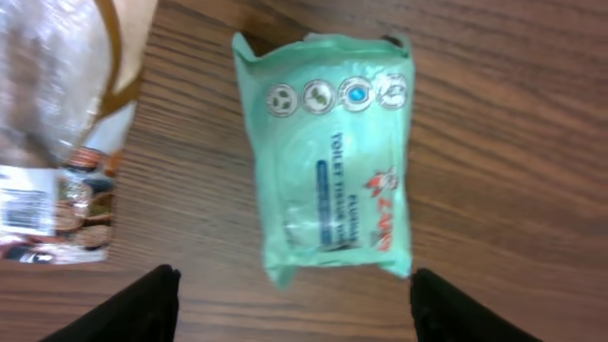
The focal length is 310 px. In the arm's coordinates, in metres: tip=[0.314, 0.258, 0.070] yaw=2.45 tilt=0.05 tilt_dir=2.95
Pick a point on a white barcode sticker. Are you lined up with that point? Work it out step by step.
White barcode sticker: at (23, 205)
Going straight down, the gripper lands at: (295, 178)
Gap right in the image ≈ -0.124 m
Gap up in the image ≈ 0.000 m
Image right, in the arm's axes = (cos(yaw), sin(yaw)) = (cos(2.45), sin(2.45)) = (-0.770, 0.638)
Image up, in the arm's axes = (-sin(yaw), cos(yaw)) = (-0.638, -0.770)
Move = gap right × image right + gap up × image up = -0.124 × (-0.770, 0.638) + 0.000 × (-0.638, -0.770) = (0.095, -0.079) m
New position = tip + move = (0.314, 0.258) + (0.095, -0.079) = (0.409, 0.179) m
Length of the move = √(0.095² + (-0.079)²) = 0.124 m
Lined up (within 0.02 m)? 0.124 ≥ 0.02, so no
